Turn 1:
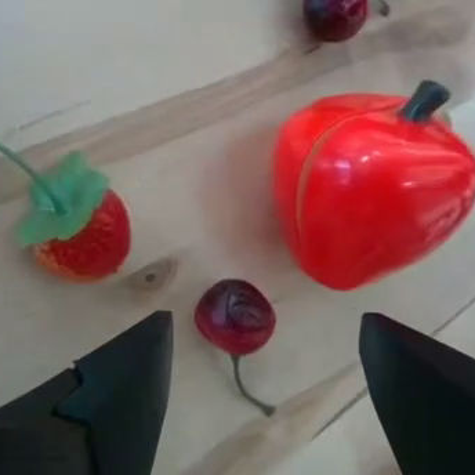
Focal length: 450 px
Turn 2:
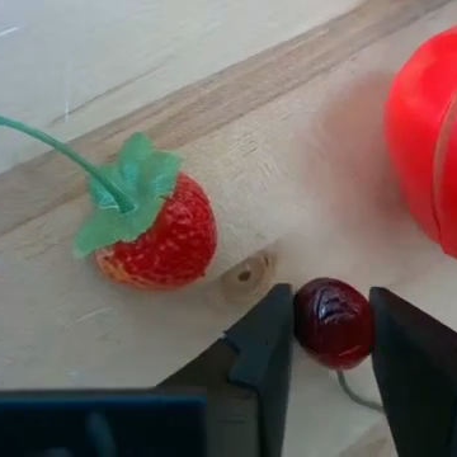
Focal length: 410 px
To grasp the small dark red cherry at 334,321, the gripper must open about 0.9 in.
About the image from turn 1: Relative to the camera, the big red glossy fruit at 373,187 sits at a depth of 4.5 in.
